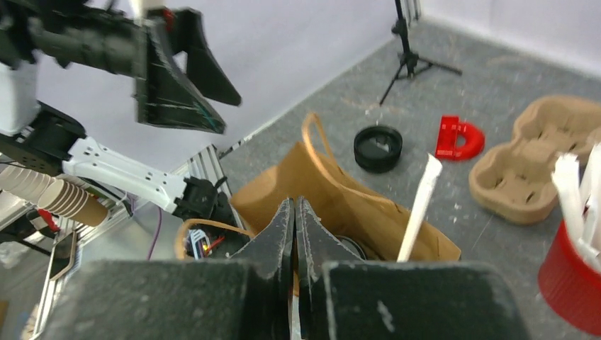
Prompt: Note to self: check how much farther the spot at pixel (259,100) is from the camera than the spot at pixel (402,114). In centimeters, please.
Response: 21.0 cm.

Prompt: How far would I have to move to get from the spot at pixel (402,114) to the spot at pixel (105,100) in a straight line (centimeters)?
Response: 69.6 cm.

Prompt: How much more depth does the spot at pixel (42,220) have than the spot at pixel (562,52) (centimeters)?
Response: 36.2 cm.

Prompt: What distance is the spot at pixel (105,100) from the camera at (centimeters)?
Response: 72.4 cm.

